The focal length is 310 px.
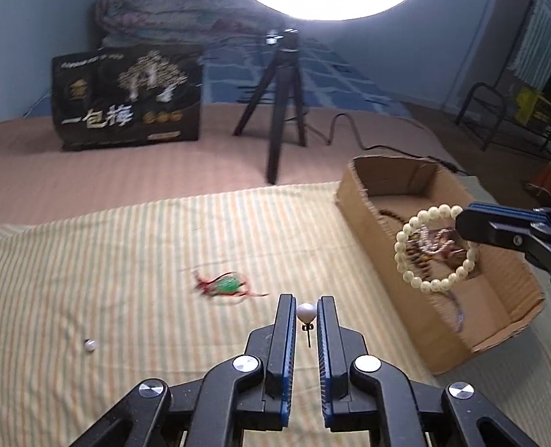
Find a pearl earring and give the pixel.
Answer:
(305,312)

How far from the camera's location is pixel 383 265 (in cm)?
28.9

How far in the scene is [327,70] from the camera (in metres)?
0.91

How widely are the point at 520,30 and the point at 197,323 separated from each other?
2.10 m

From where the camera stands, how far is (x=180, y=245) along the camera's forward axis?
0.980 feet

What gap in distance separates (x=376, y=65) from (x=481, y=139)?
853 mm

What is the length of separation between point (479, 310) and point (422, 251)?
0.336 feet

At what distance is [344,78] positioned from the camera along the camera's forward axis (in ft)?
2.89

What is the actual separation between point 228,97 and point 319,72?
0.40 m

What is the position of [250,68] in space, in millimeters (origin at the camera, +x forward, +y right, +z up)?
(781, -78, 436)

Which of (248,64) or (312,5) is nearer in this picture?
(312,5)

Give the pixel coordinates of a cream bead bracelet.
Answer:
(434,248)

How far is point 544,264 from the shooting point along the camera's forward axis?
89mm

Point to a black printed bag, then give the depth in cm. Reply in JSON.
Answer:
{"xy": [127, 106], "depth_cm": 37.3}

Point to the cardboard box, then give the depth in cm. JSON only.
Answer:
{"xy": [355, 207], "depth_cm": 32.4}

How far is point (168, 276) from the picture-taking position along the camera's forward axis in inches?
10.65

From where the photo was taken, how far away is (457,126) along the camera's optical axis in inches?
67.18

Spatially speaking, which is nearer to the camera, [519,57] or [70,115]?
[70,115]

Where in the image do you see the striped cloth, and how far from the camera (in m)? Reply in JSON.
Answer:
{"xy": [56, 291], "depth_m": 0.230}

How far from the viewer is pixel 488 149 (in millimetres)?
1566

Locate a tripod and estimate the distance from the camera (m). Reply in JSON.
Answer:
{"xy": [276, 113], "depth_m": 0.374}

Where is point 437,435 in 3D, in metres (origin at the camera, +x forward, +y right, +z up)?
(0.056, 0.040, -0.055)

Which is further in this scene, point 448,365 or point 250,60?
point 250,60
